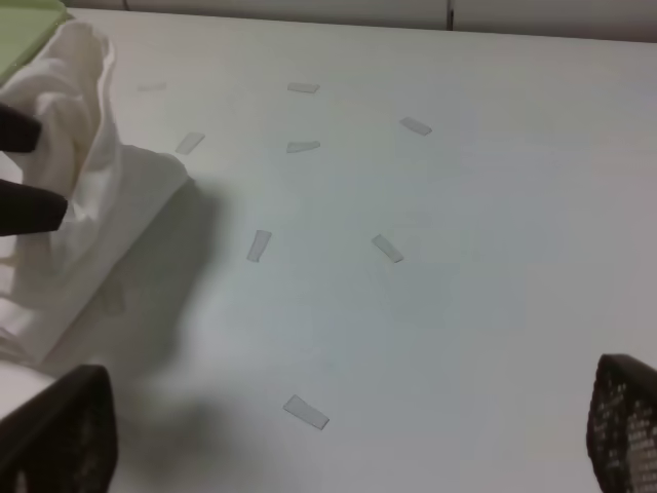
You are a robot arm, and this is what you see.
Prompt: Robot self-check: advance 700 millimetres in gripper direction; still short of the cloth at (117, 185)?
Response: no

Prompt: I need to center on the cloth at (117, 185). Shift left or right? Tell me briefly.
Response: Left, I think.

Prompt: Along the approach vector, what's the offset from the TCP to the paper strip at (298, 408)? Tell me briefly.
Response: 225 millimetres along the approach axis.

Prompt: For the next grasp on the paper strip at (298, 408), shift left or shift right? Tell me briefly.
Response: My answer: left.

